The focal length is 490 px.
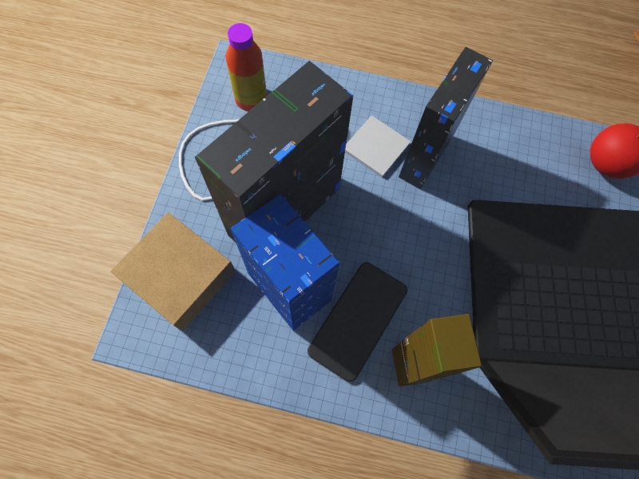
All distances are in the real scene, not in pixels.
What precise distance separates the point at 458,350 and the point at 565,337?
26.9 cm

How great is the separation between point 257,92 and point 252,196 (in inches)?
10.89

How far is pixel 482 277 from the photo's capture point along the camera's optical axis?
0.624 m

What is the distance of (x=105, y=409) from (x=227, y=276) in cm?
94.8

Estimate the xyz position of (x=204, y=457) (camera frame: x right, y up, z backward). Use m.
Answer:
(-0.306, -0.578, -1.293)

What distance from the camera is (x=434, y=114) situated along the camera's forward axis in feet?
1.740

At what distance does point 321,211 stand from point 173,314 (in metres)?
0.234

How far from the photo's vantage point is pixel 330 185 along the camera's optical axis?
63.0 centimetres

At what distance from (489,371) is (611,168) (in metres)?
0.330

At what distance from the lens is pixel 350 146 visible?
0.689 metres

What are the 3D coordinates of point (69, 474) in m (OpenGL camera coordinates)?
(-0.652, -0.612, -1.270)

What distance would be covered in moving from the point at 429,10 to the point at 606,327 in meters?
1.570

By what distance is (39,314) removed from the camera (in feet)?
4.624

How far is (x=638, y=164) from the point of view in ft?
2.095

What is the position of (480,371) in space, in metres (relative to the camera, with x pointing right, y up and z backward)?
(0.196, -0.161, -0.596)

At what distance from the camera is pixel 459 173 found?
0.688 meters

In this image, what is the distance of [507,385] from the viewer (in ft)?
1.698

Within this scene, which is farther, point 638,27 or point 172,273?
point 638,27

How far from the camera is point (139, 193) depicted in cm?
154.8

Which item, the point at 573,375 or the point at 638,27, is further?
the point at 638,27
